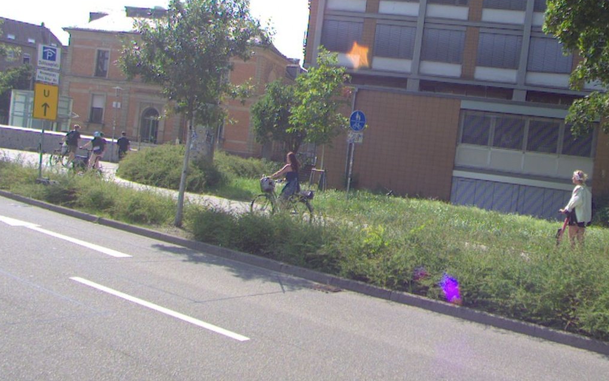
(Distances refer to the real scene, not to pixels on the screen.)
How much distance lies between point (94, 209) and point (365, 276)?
7.34 m

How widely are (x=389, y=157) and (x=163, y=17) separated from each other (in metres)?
15.9

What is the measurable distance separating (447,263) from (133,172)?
1707cm

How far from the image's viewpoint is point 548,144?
946 inches

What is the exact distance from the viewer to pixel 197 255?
983 centimetres

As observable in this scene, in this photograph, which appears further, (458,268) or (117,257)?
(117,257)

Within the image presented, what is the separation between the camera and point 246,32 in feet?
36.7

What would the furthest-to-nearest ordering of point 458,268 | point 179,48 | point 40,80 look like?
point 40,80 > point 179,48 > point 458,268

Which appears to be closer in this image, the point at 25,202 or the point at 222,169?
the point at 25,202

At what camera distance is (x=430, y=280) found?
786 centimetres

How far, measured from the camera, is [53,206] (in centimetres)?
1382

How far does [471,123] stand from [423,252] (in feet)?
58.9

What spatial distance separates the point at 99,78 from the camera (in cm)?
5891

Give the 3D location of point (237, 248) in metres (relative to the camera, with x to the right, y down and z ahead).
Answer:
(-1.10, 0.94, 10.21)

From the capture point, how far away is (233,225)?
10559mm

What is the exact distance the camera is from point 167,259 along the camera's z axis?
30.0 ft

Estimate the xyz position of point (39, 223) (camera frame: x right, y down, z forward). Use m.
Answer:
(-4.74, 0.58, 11.44)

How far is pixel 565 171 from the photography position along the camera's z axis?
23770 millimetres

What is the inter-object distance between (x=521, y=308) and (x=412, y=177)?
19173mm

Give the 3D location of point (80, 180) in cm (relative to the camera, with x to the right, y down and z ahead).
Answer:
(-552, -25, 1562)

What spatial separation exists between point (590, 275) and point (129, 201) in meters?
9.20

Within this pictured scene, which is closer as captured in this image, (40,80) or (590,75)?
(590,75)

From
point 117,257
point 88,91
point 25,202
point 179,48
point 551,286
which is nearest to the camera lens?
point 551,286
